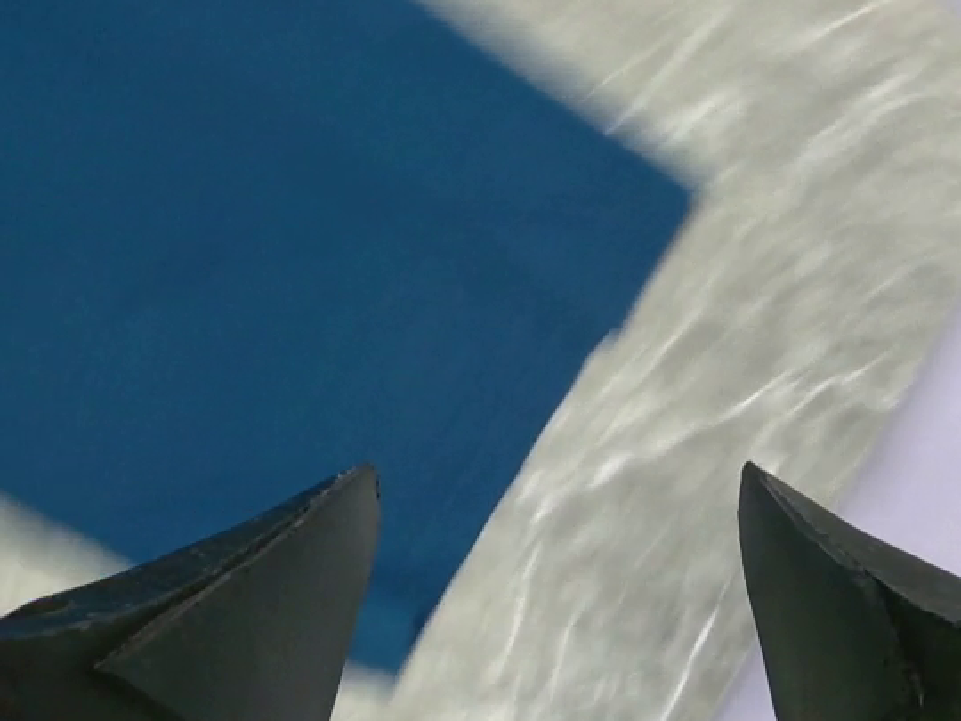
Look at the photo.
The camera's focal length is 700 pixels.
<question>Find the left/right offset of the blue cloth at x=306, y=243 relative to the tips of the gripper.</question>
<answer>0.13 m left</answer>
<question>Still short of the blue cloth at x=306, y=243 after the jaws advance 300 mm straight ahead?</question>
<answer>no</answer>
